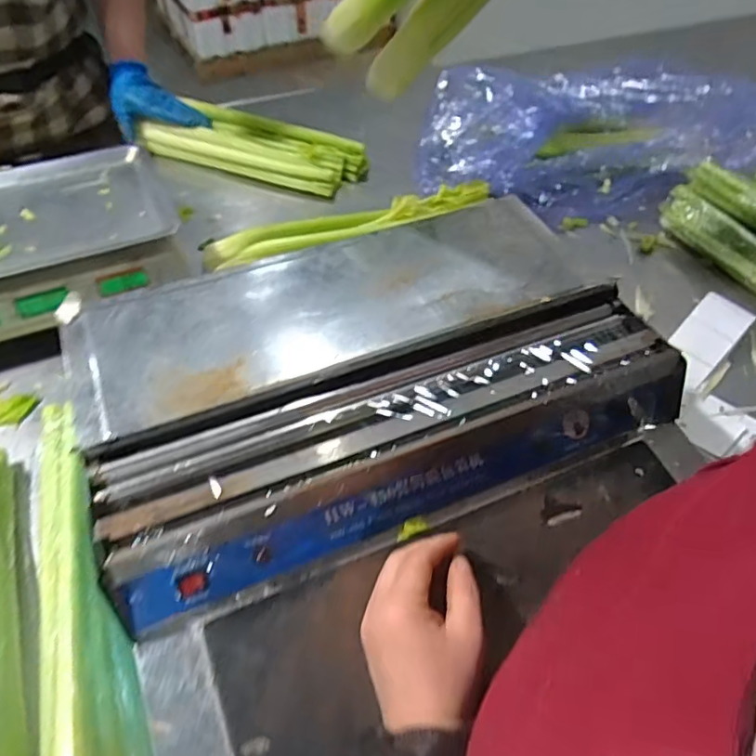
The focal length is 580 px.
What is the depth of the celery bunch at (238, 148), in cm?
100.8
